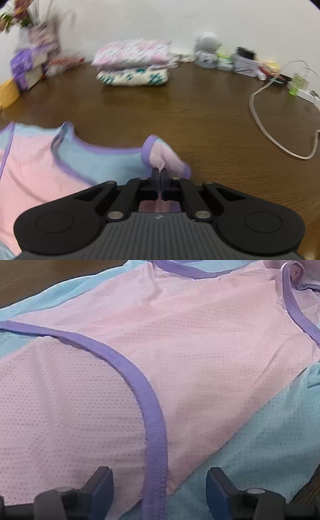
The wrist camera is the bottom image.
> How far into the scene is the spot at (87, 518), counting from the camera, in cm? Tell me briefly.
The spot at (87, 518) appears at a camera distance of 9.5 cm.
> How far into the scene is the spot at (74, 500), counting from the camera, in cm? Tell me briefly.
The spot at (74, 500) appears at a camera distance of 10.0 cm.
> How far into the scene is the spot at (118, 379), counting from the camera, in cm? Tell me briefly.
The spot at (118, 379) appears at a camera distance of 21.8 cm.
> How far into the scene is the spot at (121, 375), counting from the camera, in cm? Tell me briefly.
The spot at (121, 375) appears at a camera distance of 22.1 cm.
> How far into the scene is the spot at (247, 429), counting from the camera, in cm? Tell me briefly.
The spot at (247, 429) appears at a camera distance of 18.8 cm.
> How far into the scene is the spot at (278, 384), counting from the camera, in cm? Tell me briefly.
The spot at (278, 384) appears at a camera distance of 21.6 cm.
